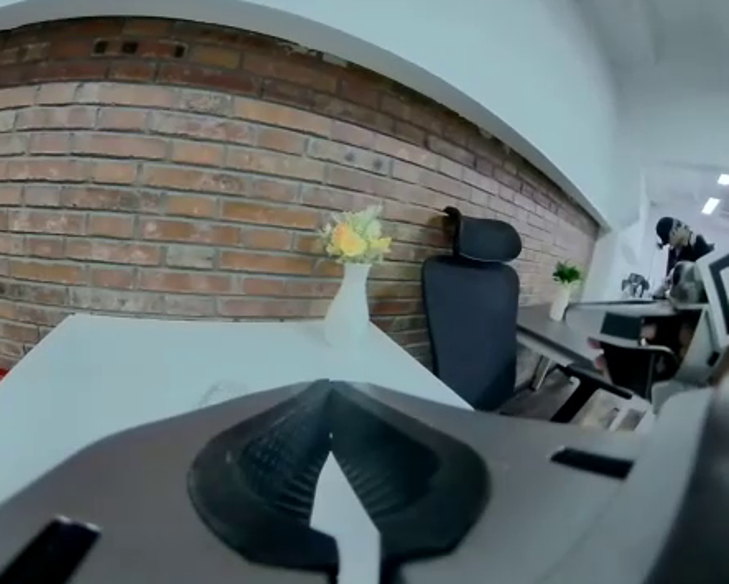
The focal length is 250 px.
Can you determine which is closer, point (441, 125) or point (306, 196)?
point (306, 196)

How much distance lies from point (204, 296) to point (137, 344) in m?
0.188

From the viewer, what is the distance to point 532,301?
141.1 cm

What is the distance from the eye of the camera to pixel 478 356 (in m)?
0.760

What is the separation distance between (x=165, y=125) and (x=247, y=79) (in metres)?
0.212

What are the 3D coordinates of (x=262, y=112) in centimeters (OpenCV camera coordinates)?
(-22.0, -40.2, 44.0)

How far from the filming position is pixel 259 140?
46.0cm

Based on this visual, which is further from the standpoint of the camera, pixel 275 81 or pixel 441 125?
pixel 441 125

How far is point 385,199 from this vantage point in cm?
67.6

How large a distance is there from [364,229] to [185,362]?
0.431 metres

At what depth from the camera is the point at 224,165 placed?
0.444 m

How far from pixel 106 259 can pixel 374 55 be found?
0.772 m

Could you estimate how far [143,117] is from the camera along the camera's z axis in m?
0.318

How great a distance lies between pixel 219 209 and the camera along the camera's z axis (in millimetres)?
472

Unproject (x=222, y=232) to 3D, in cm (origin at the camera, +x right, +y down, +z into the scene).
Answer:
(-31.8, -13.0, 49.2)

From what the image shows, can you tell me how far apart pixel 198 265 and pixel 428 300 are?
22.63 inches

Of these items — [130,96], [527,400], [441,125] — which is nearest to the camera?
[130,96]

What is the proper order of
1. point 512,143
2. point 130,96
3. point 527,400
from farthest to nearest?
point 527,400
point 512,143
point 130,96

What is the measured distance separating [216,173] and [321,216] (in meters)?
0.272

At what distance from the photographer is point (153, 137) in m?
0.345

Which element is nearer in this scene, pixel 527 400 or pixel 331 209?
pixel 331 209

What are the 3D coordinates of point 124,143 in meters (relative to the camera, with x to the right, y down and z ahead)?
(-0.494, -0.301, 0.316)

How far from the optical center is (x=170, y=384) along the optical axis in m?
0.328
